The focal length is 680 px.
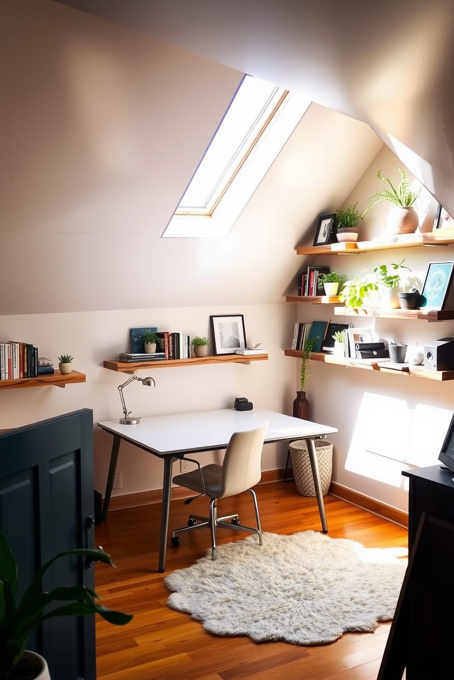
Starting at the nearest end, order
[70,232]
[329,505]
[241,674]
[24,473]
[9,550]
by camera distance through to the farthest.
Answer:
[9,550]
[24,473]
[241,674]
[70,232]
[329,505]

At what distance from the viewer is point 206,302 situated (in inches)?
204

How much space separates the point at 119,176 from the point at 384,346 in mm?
2078

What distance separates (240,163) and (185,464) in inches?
88.4

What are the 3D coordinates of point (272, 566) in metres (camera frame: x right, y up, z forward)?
(0.26, -1.29, 3.84)

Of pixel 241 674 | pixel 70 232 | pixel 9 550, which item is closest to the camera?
pixel 9 550

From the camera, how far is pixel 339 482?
5.25 m

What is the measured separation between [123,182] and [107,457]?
204 cm

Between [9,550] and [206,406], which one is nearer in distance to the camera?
[9,550]

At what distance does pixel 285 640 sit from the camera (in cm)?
312

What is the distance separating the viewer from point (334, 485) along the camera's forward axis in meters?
5.26

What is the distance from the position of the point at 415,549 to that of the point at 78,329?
2.89 m

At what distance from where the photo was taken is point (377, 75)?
2014 mm

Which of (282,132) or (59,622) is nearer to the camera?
(59,622)

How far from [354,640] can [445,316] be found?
6.12ft

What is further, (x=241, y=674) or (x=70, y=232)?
(x=70, y=232)

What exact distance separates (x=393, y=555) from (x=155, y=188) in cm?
261

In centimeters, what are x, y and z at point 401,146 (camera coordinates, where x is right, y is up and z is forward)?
(63, 70, 245)

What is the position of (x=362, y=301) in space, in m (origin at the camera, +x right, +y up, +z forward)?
(0.92, 0.26, 4.57)

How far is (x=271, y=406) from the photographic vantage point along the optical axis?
5.59 meters

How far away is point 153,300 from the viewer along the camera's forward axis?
493 centimetres

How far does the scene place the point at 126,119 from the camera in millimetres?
3488

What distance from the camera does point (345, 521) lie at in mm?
4664
